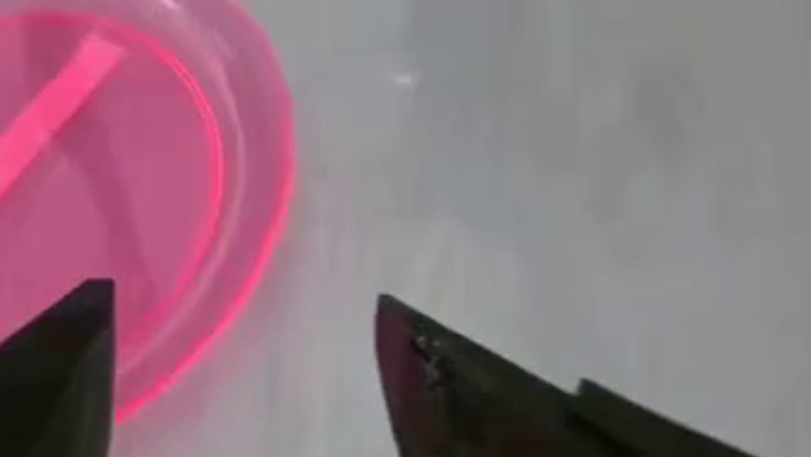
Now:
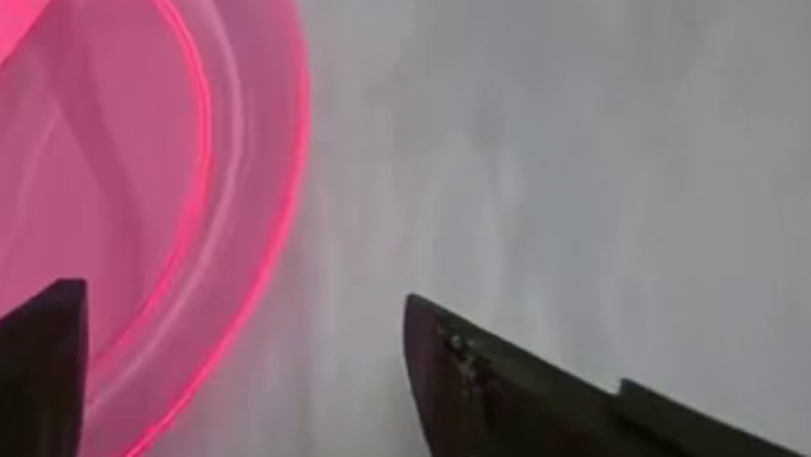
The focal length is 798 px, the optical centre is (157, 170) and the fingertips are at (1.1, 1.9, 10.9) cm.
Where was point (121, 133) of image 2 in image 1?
[159, 176]
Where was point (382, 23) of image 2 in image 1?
[378, 106]
